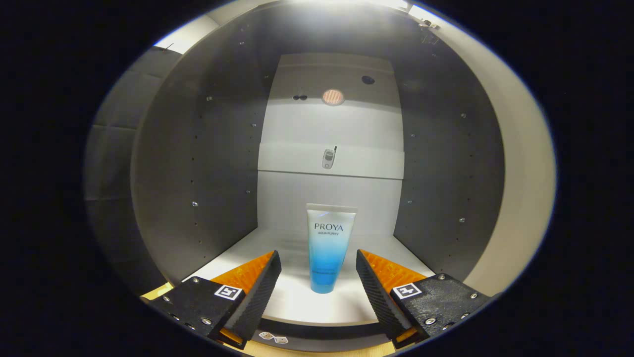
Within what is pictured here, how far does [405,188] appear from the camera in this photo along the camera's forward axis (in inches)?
13.73

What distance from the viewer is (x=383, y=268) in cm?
10.3

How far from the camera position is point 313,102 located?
14.19 inches

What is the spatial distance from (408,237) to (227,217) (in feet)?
1.218

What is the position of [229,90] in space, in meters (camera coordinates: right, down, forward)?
(-0.156, -0.183, 0.196)

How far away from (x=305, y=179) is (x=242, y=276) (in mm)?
300

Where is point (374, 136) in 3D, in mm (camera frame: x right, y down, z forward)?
(129, -134, 364)

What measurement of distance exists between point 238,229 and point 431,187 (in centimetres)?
38.4

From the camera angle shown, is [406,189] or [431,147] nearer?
[431,147]

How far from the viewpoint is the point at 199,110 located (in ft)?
0.490

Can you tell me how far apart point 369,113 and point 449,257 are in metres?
0.391

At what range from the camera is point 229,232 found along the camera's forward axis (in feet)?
0.842

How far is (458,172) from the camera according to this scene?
6.77 inches

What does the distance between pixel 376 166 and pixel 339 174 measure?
9.3 centimetres

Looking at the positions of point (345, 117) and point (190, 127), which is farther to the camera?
point (345, 117)

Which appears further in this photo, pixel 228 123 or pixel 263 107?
pixel 263 107

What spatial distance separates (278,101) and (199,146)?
0.898 feet

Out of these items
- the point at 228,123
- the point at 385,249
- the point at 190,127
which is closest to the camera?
the point at 190,127

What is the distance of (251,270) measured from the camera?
100 millimetres

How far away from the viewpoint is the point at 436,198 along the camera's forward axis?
227 millimetres

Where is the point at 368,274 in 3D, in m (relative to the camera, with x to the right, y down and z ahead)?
(0.036, 0.079, 0.104)

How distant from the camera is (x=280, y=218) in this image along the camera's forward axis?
0.382 metres

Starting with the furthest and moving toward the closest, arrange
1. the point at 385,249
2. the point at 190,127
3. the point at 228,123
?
1. the point at 385,249
2. the point at 228,123
3. the point at 190,127
